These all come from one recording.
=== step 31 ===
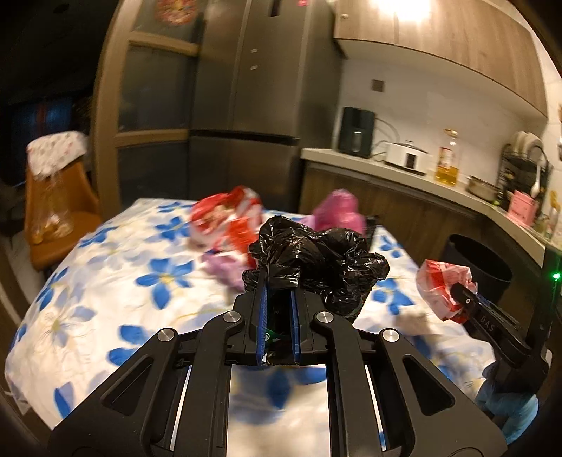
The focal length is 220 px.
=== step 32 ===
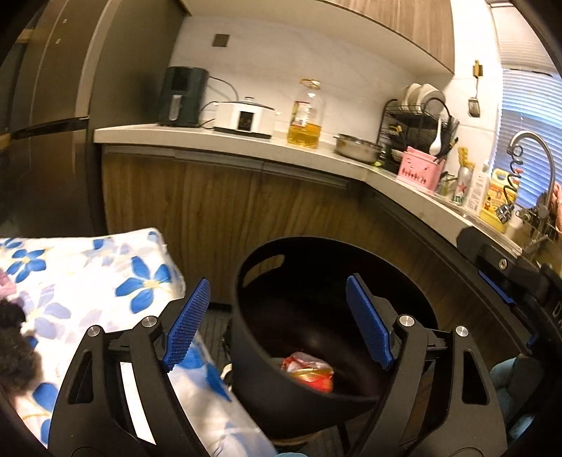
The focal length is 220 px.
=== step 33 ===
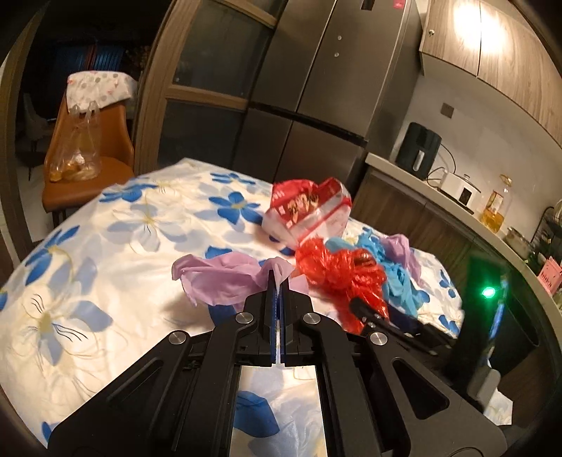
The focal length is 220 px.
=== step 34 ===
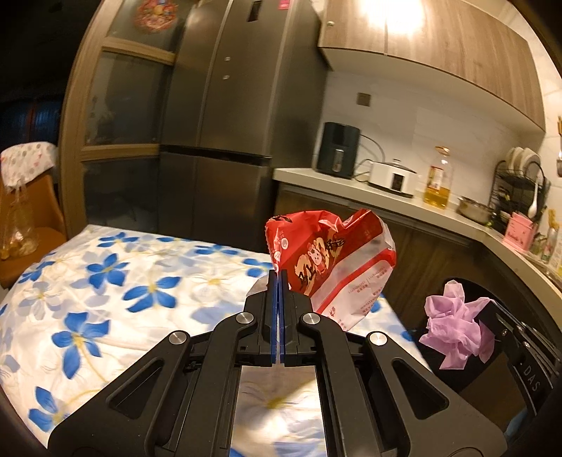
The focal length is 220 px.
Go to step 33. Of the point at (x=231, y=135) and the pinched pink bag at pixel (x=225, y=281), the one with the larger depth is the point at (x=231, y=135).
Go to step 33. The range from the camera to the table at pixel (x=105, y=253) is 164 mm.
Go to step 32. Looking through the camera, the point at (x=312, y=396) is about 99 mm away.
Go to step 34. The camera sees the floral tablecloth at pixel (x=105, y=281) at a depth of 265 mm.
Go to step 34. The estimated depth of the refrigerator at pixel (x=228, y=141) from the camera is 845 mm.
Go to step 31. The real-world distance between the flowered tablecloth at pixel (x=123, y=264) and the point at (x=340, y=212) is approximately 347 mm.
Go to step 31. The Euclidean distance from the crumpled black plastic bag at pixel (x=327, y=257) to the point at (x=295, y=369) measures 152 mm.
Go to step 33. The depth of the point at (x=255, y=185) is 480 mm.
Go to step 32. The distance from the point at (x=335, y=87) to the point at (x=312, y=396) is 1325 mm.
